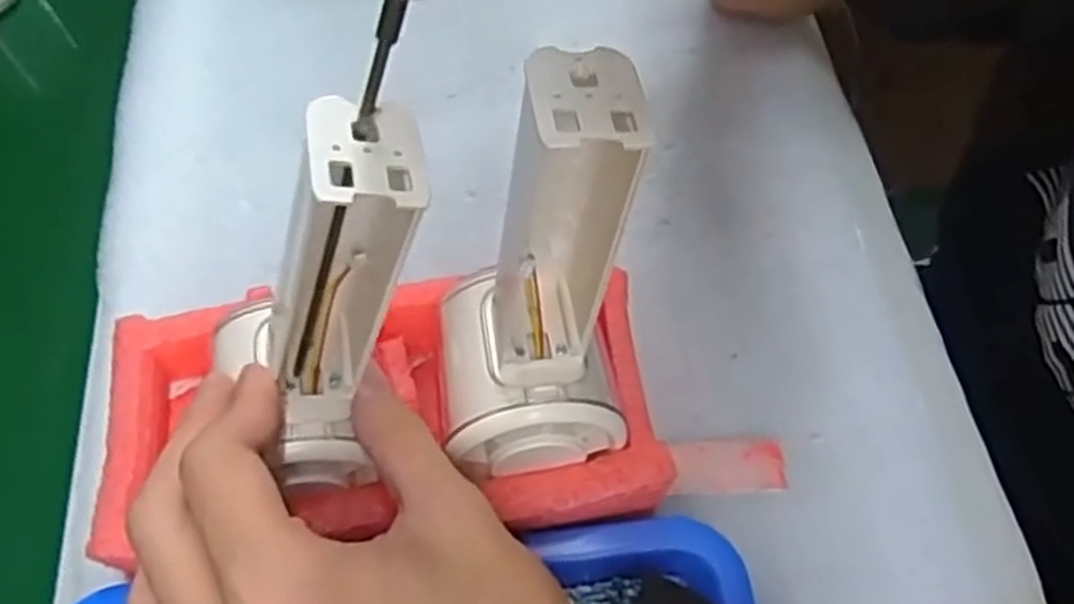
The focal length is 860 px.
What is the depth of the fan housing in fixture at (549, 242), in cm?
25.3
